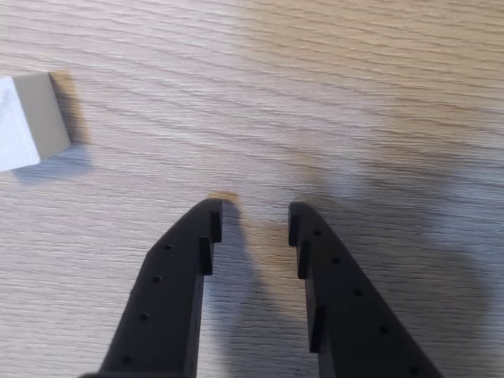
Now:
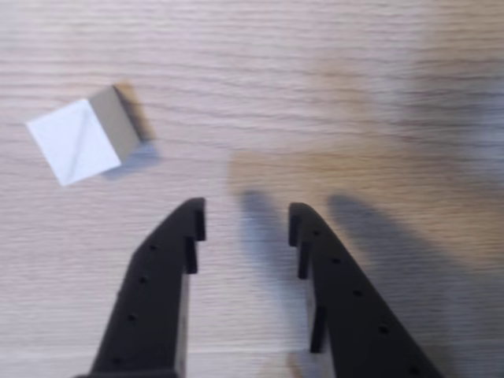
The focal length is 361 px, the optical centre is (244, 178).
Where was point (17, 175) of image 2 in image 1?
out of view
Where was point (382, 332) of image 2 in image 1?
on the gripper
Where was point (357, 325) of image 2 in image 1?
on the gripper
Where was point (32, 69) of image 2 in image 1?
out of view
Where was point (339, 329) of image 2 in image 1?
on the gripper
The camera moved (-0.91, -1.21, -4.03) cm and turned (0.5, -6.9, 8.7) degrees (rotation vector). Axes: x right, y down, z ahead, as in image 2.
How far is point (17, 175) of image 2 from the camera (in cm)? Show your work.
Match in image 1: out of view, so can't triangulate
Estimated depth ≈ 17.0 cm
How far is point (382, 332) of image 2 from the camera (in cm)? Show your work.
Match in image 1: it moves with the camera, so can't triangulate
Estimated depth ≈ 7.2 cm
